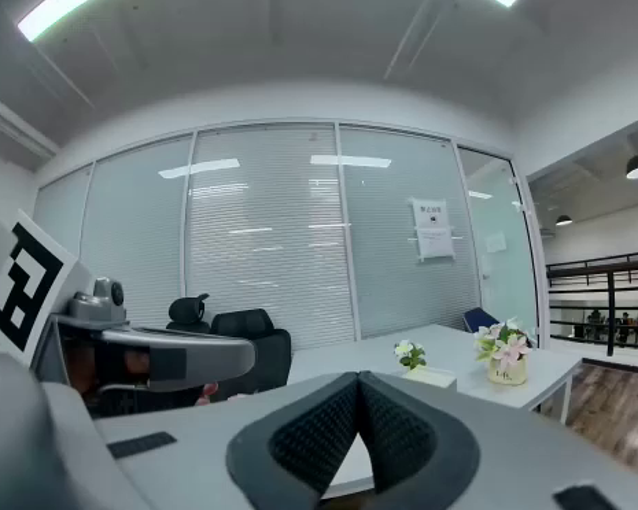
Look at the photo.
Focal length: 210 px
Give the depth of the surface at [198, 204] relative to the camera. 136 centimetres.
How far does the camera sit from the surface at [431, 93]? 177 centimetres.
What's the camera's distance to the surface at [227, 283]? 127 centimetres.
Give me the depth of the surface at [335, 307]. 129 centimetres.
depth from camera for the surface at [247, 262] 131 centimetres.
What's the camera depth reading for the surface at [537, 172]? 147 centimetres.
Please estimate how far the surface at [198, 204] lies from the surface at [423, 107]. 220 centimetres.
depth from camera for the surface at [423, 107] 171 centimetres.
